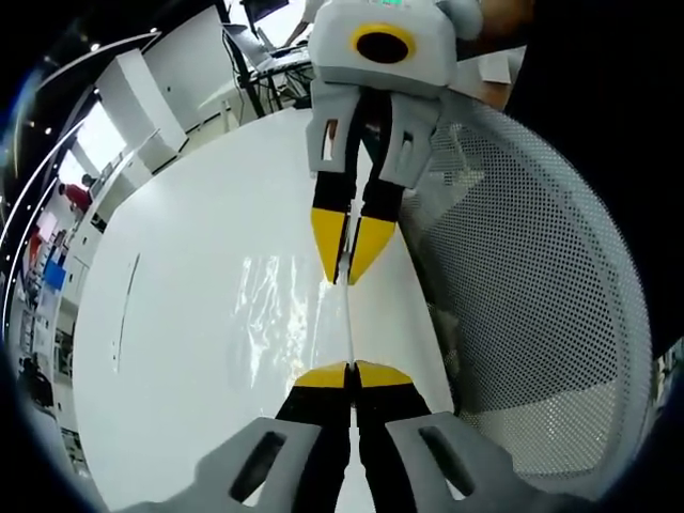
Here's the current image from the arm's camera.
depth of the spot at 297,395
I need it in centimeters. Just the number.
7.6
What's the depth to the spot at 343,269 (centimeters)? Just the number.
16.0
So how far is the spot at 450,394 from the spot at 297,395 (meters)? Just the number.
0.173
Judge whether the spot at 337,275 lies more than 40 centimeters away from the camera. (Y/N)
N.
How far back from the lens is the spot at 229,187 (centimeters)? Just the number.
41.6
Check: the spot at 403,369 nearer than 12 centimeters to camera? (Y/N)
N.
